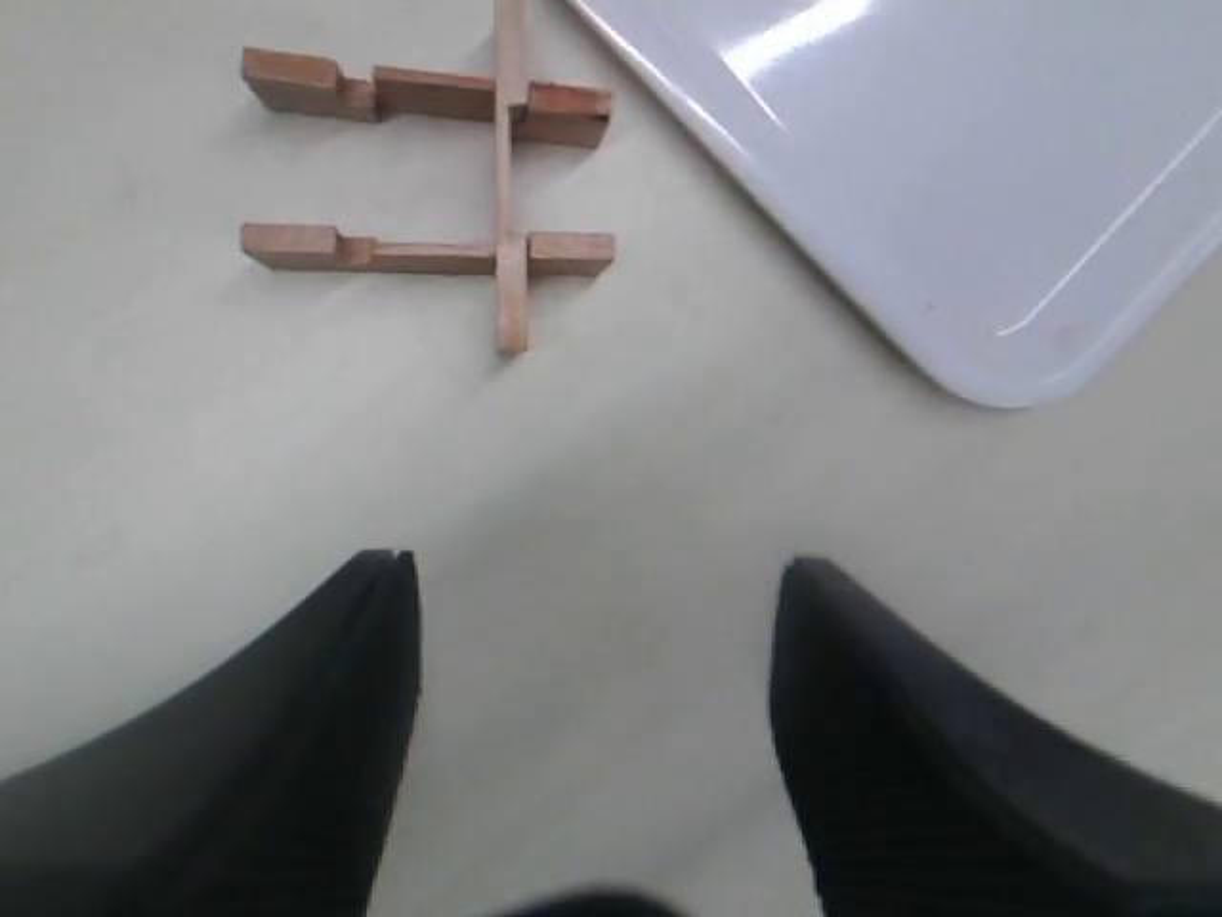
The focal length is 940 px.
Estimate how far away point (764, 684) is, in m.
0.228
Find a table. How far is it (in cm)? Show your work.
Pixel: (575, 440)
Edges: (611, 62), (611, 879)
Apparent span = 879 − 62 = 817 px
Actual span ≈ 19.2 cm
Depth = focal length × actual span / apparent span = 940 × 19.2 / 817 = 22.1 cm
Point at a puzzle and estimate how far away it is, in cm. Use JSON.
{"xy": [501, 182], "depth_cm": 19.9}
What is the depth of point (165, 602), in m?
0.211
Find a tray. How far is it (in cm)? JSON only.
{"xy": [917, 172], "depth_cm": 22.8}
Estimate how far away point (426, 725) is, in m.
0.218
